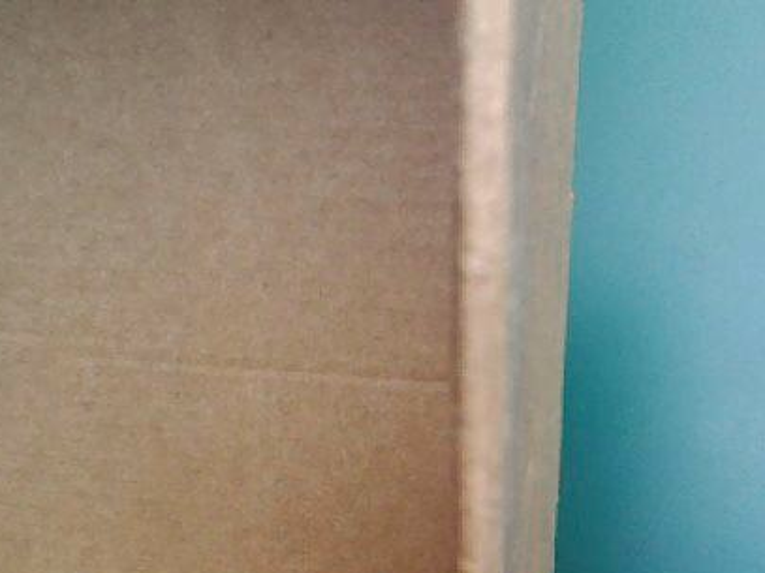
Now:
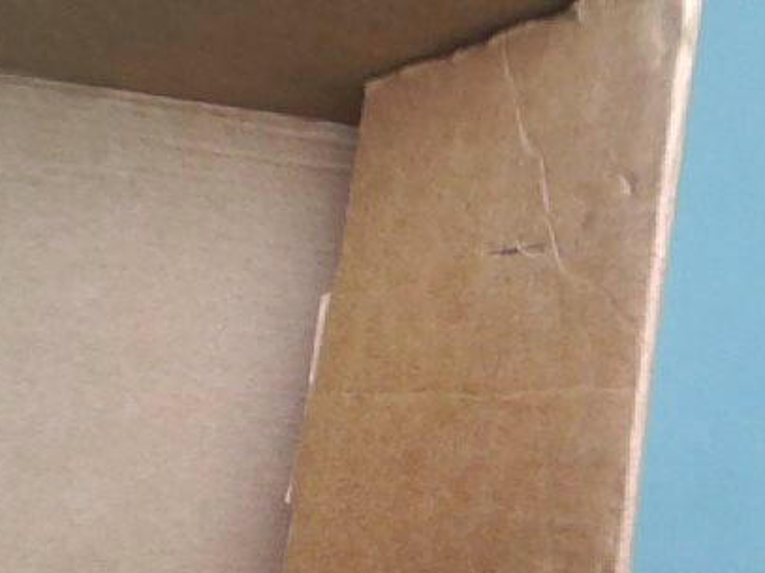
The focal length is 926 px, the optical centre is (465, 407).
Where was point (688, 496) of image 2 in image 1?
[720, 369]
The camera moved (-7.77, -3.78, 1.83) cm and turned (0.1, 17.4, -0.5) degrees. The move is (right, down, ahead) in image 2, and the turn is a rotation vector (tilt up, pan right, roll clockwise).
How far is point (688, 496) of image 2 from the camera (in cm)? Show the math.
Same point in image 1: (720, 369)
Lens distortion: small
Without the rotation = (720, 369) rotated by (-0.1, -17.4, 0.5) degrees = (433, 373)
Shift in x = 433 - 688 = -255 px
Pixels from centre = 433 - 465 = -32 px
Depth = (focal length * move right - pixels from centre * move ahead) / shift = (926 * (-7.77) - (-32) * 1.83) / (-255) = (-7195.02 - (-58.56)) / (-255) = -7136.46 / (-255) = 28.0 cm
